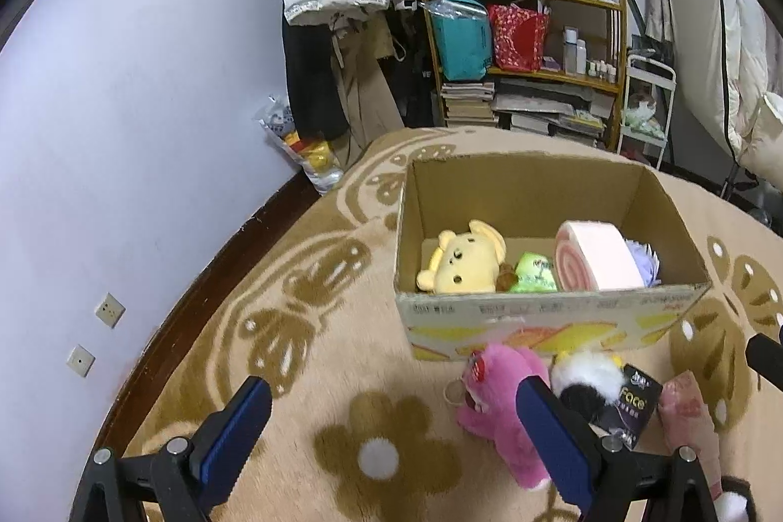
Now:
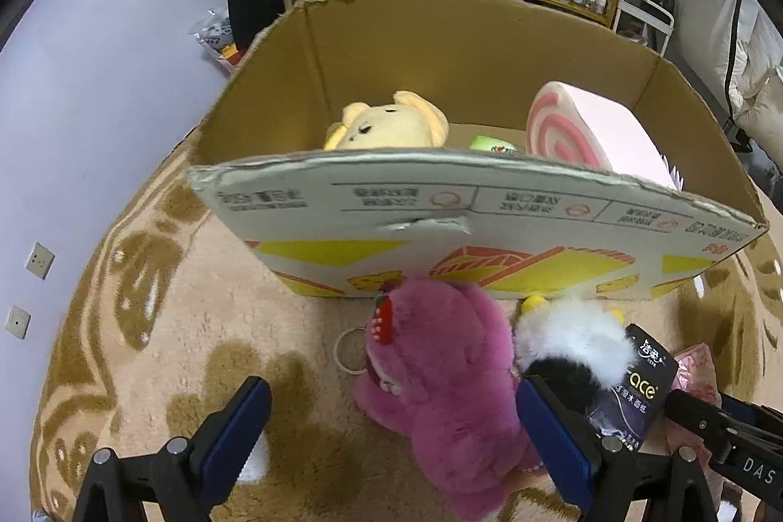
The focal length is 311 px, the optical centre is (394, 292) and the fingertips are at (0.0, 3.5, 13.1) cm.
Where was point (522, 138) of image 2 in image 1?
[551, 252]
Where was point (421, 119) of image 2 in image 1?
[490, 246]
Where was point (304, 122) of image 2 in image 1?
[416, 246]
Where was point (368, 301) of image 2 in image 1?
[462, 362]
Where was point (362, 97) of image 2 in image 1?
[448, 225]
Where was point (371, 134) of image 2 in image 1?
[463, 259]
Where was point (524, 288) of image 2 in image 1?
[555, 348]
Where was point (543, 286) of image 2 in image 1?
[566, 346]
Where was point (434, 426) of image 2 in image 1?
[508, 432]
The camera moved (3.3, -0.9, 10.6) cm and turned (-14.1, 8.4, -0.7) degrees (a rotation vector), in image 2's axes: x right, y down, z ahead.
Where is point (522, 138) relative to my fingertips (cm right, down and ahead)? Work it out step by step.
In image 1: (551, 252)
Lens distortion: too large to triangulate
Estimated depth ≈ 20.3 cm
Right of the camera ≈ 9.9 cm
Down from the camera ≈ -11.9 cm
From the fingertips = (right, down, depth) - fingertips = (9.9, -11.9, 20.3) - (0.0, 3.5, 13.1) = (9.9, -15.4, 7.2) cm
Between the fingers? no
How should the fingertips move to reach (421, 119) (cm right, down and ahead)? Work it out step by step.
In image 1: (490, 246)
Lens distortion: too large to triangulate
Estimated depth ≈ 15.7 cm
Right of the camera ≈ 1.5 cm
Down from the camera ≈ -9.9 cm
From the fingertips = (right, down, depth) - fingertips = (1.5, -9.9, 15.7) - (0.0, 3.5, 13.1) = (1.5, -13.4, 2.6) cm
Between the fingers? no
